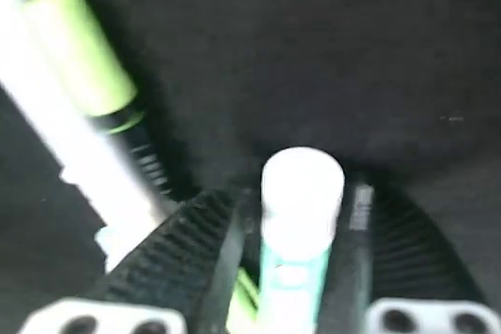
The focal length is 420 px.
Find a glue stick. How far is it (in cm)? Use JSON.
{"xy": [302, 178], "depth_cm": 10.5}
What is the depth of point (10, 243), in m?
0.134
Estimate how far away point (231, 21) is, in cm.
8.5
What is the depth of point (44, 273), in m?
0.145
